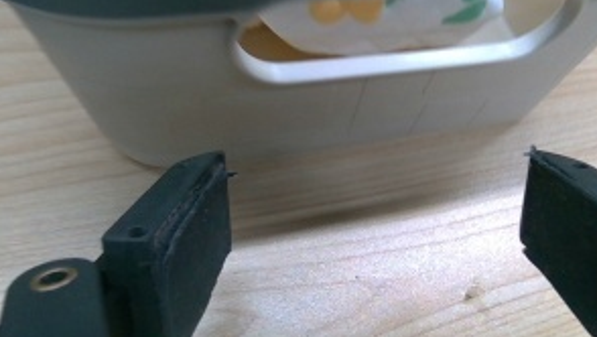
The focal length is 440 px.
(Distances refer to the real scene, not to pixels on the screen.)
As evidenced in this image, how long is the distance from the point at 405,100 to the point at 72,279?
0.099 meters

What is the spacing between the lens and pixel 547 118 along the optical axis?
0.586ft

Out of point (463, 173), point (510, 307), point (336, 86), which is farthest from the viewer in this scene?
point (463, 173)

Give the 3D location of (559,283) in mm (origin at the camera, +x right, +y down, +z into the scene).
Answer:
(52, 23, 85)

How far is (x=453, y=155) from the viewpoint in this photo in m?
0.166

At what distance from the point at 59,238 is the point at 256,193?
6.1 centimetres

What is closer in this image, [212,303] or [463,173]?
[212,303]

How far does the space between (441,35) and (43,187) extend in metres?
0.148

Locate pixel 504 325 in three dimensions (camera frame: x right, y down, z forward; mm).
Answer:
(65, 50, 136)

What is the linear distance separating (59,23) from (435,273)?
0.124m

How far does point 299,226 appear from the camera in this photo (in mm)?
148

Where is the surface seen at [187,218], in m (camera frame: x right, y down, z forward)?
(-0.019, 0.009, 0.078)

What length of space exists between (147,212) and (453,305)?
104mm

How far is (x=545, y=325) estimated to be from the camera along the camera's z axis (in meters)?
0.137

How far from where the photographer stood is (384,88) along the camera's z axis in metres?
0.123

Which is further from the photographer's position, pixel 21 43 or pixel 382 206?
pixel 21 43

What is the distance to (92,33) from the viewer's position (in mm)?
89

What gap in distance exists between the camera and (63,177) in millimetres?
151

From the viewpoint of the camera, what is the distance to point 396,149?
0.543ft

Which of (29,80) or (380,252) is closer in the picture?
(380,252)

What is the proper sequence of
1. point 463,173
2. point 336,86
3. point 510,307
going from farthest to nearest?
point 463,173 → point 510,307 → point 336,86

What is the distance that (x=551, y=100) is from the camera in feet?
0.603

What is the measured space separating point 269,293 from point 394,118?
68 millimetres
